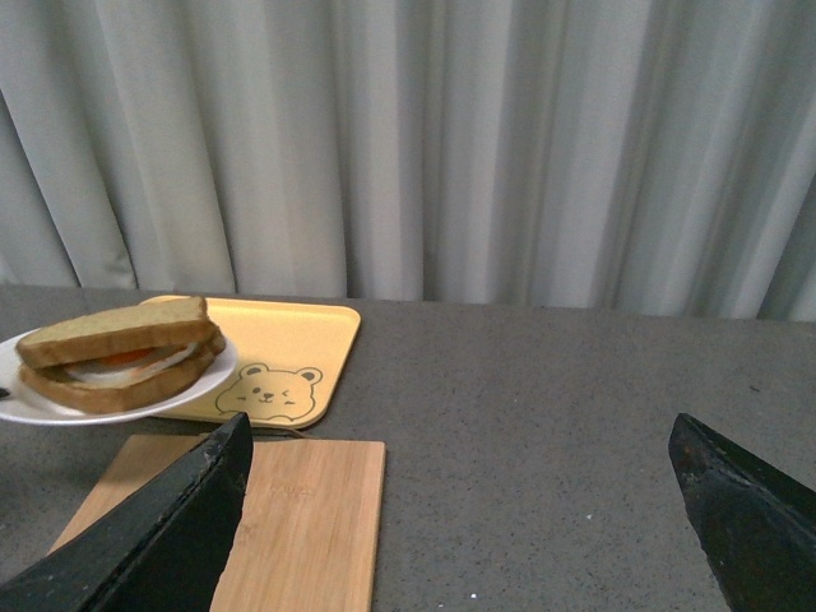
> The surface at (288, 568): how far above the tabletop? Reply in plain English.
The surface at (288, 568) is 0.017 metres above the tabletop.
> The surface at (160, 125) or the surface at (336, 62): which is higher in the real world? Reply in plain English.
The one that's higher is the surface at (336, 62).
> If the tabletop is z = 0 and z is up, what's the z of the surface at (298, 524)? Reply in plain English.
The surface at (298, 524) is 0.016 metres above the tabletop.
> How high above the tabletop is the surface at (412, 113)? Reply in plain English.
Relative to the tabletop, the height of the surface at (412, 113) is 0.252 metres.
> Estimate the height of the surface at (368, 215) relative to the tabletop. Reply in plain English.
The surface at (368, 215) is 0.120 metres above the tabletop.
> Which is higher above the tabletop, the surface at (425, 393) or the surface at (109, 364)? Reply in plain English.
The one that's higher is the surface at (109, 364).
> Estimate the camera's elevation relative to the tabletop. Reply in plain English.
The lens's height over the tabletop is 0.347 metres.
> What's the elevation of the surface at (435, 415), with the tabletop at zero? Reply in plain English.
Relative to the tabletop, the height of the surface at (435, 415) is 0.000 metres.
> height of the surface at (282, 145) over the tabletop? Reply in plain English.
The surface at (282, 145) is 0.218 metres above the tabletop.
